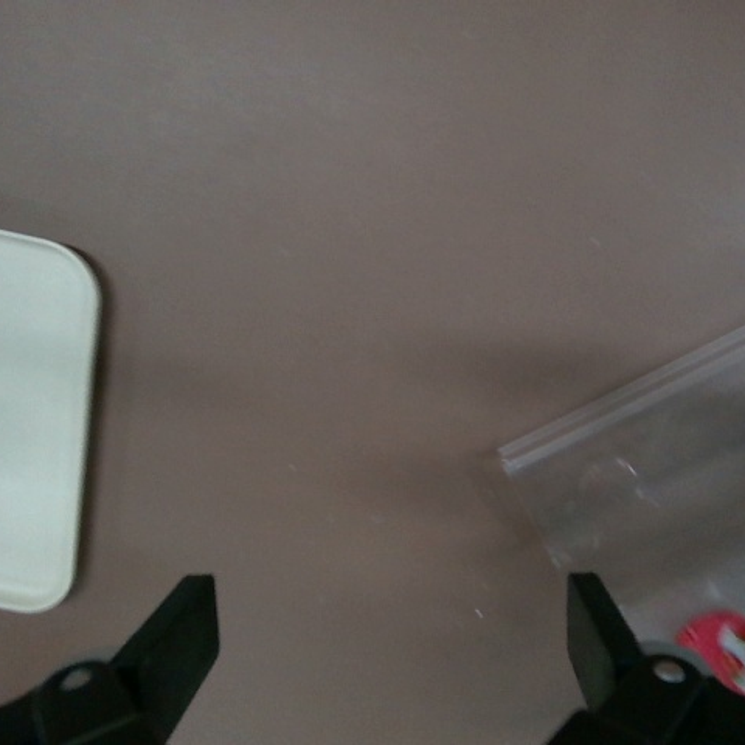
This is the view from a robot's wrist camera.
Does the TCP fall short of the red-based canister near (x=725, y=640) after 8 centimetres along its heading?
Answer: yes
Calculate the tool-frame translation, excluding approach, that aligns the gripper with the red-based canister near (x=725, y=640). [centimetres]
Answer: Move 16.8 centimetres to the right and 11.2 centimetres down.
